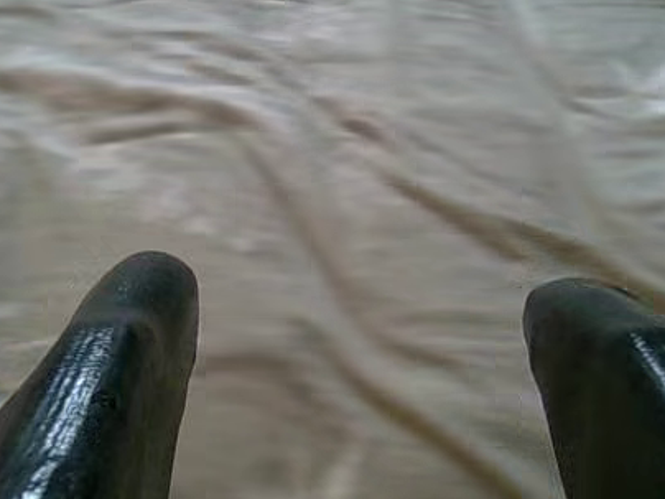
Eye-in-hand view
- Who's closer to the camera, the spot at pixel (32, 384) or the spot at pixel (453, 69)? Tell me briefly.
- Should be the spot at pixel (32, 384).
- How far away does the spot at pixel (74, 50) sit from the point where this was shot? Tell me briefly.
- The depth is 0.403 meters.
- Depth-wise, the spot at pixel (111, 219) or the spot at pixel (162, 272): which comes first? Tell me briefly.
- The closer one is the spot at pixel (162, 272).
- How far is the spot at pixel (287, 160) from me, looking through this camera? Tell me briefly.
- It's roughly 0.352 meters from the lens.
